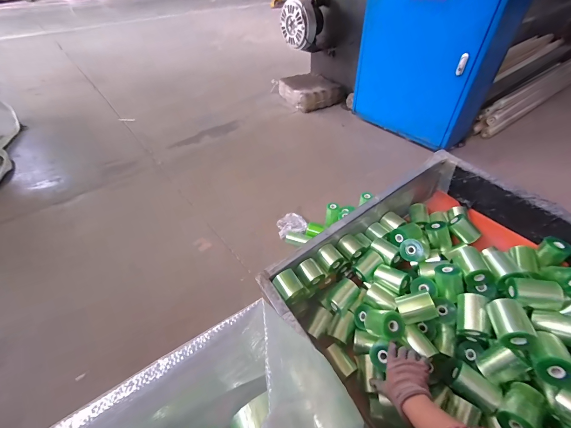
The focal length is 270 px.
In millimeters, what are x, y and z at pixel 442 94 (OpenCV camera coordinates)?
(763, -581, 1275)

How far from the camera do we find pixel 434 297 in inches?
27.31

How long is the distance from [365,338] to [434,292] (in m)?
0.224

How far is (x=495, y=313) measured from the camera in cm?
58.1

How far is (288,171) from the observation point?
155.6cm

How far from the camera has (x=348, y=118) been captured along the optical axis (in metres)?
1.775

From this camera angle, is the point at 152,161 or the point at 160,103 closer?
the point at 152,161

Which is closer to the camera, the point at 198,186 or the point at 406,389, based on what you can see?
the point at 406,389

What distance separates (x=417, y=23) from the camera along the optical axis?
121.9 centimetres

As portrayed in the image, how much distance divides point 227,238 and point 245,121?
104.7 cm

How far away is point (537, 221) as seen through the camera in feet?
2.492

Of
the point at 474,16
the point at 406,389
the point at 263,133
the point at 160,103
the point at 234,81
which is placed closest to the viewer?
the point at 406,389

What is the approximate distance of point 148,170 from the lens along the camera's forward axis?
1.465 metres

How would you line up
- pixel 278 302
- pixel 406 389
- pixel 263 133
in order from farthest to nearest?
pixel 263 133 > pixel 278 302 > pixel 406 389

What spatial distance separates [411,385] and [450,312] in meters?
0.245

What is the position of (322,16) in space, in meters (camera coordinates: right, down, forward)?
(0.249, -1.318, 1.774)

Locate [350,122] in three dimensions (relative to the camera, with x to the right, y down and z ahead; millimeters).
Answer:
(427, -599, 1735)

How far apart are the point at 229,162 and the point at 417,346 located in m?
1.308

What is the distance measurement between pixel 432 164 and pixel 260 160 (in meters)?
0.978

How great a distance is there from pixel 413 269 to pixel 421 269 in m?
0.057

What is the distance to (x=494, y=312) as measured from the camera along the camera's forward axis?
0.585 meters

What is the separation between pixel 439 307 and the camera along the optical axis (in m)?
0.674

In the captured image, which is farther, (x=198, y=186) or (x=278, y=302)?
(x=198, y=186)
